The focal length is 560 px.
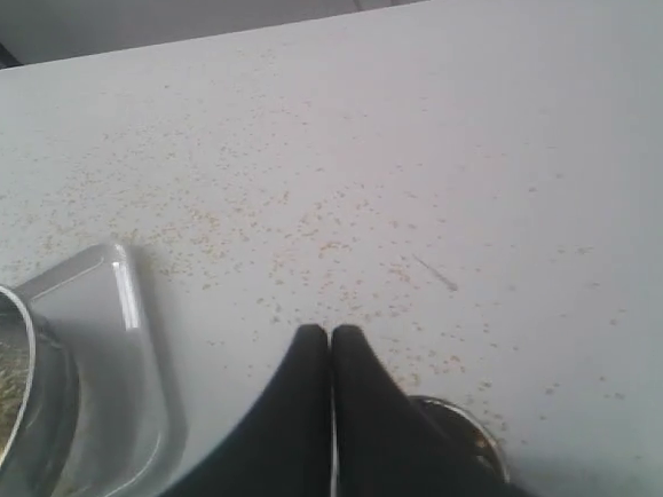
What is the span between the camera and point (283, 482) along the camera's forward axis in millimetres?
64

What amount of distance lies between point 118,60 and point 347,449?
65.0 centimetres

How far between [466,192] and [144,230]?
0.843 ft

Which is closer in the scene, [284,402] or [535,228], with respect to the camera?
[284,402]

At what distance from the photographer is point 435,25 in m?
0.507

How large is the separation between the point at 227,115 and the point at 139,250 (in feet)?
0.503

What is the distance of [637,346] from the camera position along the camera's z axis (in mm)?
305

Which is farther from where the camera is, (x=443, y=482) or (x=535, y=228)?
(x=535, y=228)

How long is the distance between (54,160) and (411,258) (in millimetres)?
381

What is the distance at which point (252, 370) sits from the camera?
360mm

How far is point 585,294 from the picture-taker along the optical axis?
1.078ft

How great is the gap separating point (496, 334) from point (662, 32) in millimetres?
277

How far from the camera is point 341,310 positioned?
0.367 m

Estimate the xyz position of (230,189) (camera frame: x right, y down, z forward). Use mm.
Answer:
(-83, -48, 459)

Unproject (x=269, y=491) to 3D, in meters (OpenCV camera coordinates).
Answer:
(-0.007, 0.026, 0.062)

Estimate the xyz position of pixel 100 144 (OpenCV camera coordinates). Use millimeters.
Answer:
(-226, -101, 544)

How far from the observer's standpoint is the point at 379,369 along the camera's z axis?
0.095m

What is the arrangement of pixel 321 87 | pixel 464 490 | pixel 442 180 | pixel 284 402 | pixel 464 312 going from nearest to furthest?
1. pixel 464 490
2. pixel 284 402
3. pixel 464 312
4. pixel 442 180
5. pixel 321 87

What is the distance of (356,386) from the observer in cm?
9.0

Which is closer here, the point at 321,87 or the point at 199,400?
the point at 199,400

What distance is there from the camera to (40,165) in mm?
550

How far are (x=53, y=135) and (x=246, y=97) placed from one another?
215mm

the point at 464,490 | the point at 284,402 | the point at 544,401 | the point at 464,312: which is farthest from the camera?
the point at 464,312
